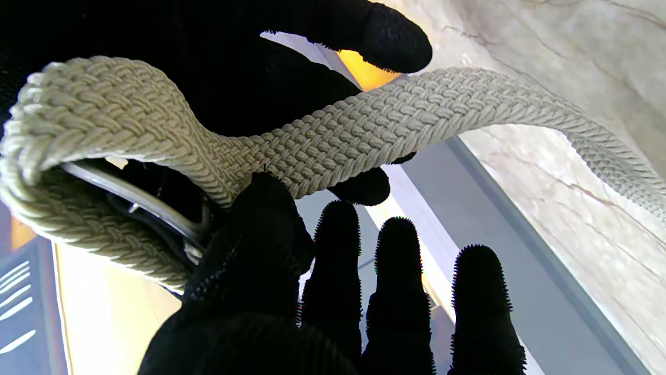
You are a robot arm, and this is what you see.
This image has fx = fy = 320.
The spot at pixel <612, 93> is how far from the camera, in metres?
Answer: 0.168 m
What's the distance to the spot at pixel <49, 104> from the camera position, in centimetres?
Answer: 5.9 cm
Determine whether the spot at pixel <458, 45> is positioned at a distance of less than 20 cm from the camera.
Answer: Nope
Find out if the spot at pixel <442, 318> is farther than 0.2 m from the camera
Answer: Yep
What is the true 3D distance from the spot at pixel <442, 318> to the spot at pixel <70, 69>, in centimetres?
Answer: 39.1 cm
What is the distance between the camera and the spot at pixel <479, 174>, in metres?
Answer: 0.421 m
